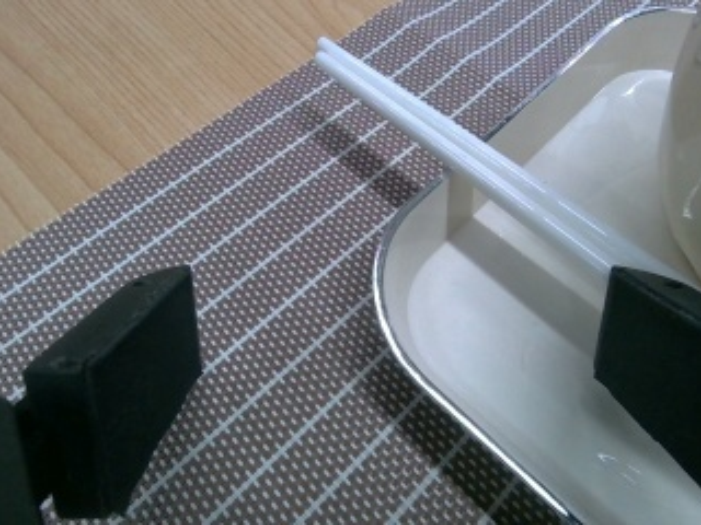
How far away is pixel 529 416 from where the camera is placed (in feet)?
0.332

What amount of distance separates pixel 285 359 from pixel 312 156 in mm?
61

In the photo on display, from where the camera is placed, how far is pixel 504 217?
126 millimetres

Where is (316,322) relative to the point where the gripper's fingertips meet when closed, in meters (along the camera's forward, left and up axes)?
(0.002, 0.018, -0.006)

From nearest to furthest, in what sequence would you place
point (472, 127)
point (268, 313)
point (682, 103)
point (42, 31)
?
point (682, 103)
point (268, 313)
point (472, 127)
point (42, 31)

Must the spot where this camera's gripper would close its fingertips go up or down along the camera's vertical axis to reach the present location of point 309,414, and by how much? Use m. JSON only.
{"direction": "down", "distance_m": 0.025}

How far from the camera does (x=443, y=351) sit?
108 mm

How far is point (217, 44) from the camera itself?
165 millimetres

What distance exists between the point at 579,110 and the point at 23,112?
174 millimetres

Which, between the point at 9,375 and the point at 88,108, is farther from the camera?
the point at 88,108

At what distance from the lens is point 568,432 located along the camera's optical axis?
10.0 cm

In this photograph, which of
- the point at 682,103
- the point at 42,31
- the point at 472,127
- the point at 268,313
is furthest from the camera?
the point at 42,31

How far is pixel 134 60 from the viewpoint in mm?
162

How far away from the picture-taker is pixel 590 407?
0.102 m

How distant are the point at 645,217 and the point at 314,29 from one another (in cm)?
12.4

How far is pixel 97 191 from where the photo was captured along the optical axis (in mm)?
135

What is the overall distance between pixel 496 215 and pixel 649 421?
0.207 ft

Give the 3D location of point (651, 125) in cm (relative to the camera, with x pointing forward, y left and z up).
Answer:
(14.1, -9.0, 4.1)

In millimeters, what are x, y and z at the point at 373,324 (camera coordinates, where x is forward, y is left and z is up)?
(114, -5, -15)

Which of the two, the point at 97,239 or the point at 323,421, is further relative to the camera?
the point at 97,239

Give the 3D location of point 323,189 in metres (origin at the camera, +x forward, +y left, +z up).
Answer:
(0.134, 0.008, 0.021)

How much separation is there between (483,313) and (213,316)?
2.55 inches

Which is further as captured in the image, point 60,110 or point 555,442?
point 60,110

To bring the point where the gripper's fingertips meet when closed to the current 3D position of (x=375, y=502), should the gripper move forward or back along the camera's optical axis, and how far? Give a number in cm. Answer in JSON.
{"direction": "back", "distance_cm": 1.7}

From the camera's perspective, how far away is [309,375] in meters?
0.108

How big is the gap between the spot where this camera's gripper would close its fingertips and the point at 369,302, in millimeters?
7

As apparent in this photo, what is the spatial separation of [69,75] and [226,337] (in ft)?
0.373
